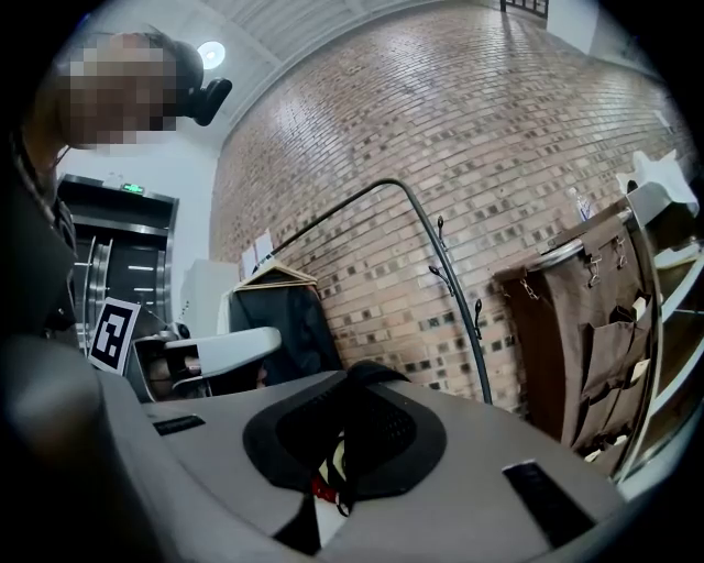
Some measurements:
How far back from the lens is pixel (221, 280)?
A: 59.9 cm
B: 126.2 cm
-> B: 126.2 cm
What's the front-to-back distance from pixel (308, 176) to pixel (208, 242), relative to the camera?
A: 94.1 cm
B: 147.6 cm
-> A: 94.1 cm
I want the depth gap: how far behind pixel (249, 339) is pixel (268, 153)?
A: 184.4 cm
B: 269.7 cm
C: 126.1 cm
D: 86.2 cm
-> C: 126.1 cm
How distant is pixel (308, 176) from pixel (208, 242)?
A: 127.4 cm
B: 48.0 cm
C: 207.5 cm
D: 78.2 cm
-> C: 207.5 cm
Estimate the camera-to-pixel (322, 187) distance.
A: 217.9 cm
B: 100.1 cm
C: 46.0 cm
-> B: 100.1 cm
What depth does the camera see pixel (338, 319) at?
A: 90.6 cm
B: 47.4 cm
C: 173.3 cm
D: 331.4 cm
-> A: 90.6 cm
